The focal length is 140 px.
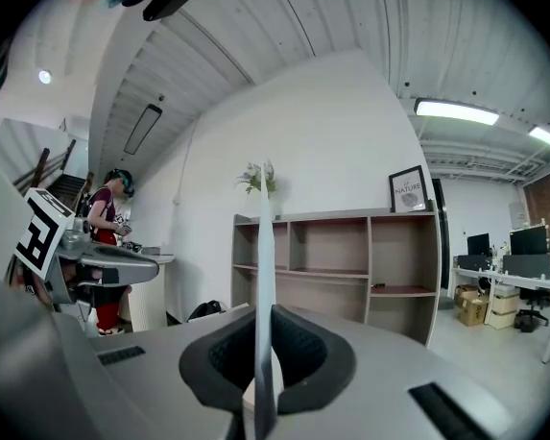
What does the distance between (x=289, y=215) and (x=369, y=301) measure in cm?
54.6

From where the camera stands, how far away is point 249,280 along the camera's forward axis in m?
0.820

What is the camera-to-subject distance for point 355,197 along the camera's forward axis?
2.136ft

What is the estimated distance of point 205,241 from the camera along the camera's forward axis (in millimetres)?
1088

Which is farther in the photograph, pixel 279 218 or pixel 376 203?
pixel 279 218

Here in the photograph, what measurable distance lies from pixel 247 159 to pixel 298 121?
1.496 feet

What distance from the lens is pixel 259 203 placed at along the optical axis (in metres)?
0.904

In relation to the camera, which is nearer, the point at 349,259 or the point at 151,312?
the point at 349,259

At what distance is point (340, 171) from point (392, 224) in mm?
359

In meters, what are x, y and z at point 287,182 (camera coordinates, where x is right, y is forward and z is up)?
(0.073, 0.841, 0.223)

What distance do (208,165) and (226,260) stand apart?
3.027 feet

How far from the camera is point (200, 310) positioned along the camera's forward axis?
2.621 ft

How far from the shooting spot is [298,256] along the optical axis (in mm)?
690

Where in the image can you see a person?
(110,210)

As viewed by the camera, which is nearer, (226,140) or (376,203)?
(376,203)

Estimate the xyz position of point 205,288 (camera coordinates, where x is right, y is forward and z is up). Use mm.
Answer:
(-545, 1000, -536)

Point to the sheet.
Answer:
(263,273)

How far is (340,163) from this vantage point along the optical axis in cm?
71.8

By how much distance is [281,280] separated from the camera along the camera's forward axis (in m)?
0.727
